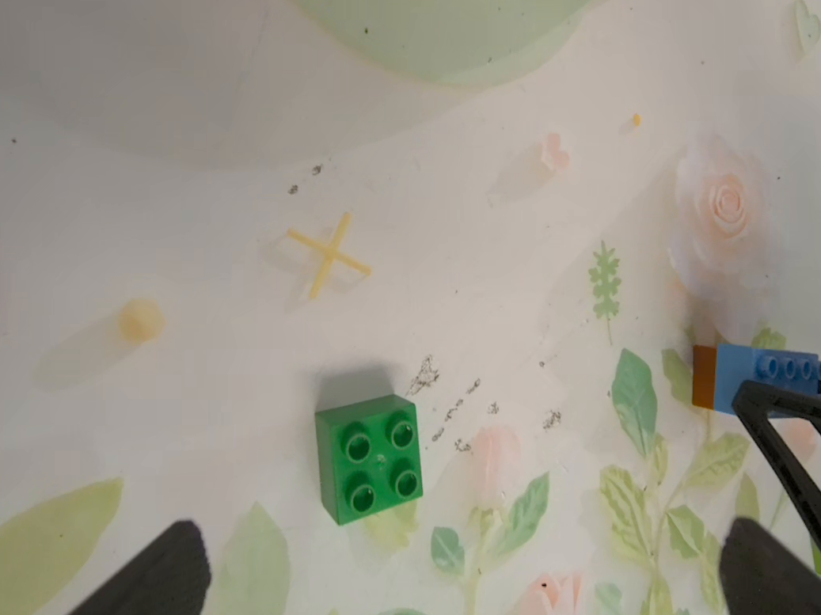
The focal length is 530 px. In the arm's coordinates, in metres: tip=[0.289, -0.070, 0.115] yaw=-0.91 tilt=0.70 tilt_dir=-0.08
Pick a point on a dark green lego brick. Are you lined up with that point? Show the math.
Dark green lego brick: at (366, 433)
Spot straight below the gripper: (322, 415)
Offset right in the image ≈ 0.011 m
Offset up in the image ≈ -0.004 m
Image right, in the arm's axes = (cos(yaw), sin(yaw)) = (cos(-0.91), sin(-0.91)) = (0.614, -0.790)
Image up, in the arm's axes = (-sin(yaw), cos(yaw)) = (0.790, 0.614)
Move = offset right * image right + offset up * image up = 0.011 * (0.614, -0.790) + (-0.004) * (0.790, 0.614) = (0.004, -0.011) m
Goal = tip + move = (0.289, -0.070) + (0.004, -0.011) = (0.293, -0.081) m
Length of the move = sqrt(0.004^2 + (-0.011)^2) = 0.012 m
Lined up (within 0.02 m)? 0.012 < 0.02, so yes
